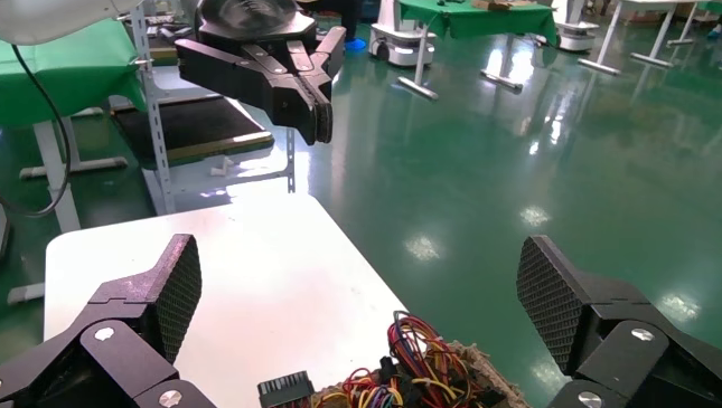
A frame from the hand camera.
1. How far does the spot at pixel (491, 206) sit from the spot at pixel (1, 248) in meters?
Looks like 2.24 m.
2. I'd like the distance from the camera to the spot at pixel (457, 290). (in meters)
Estimated at 2.02 m.
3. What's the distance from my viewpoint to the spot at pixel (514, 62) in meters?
I'd estimate 5.10 m.
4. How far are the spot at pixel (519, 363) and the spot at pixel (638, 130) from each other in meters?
Roughly 2.69 m in a straight line.
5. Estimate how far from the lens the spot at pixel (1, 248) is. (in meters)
1.79 m.
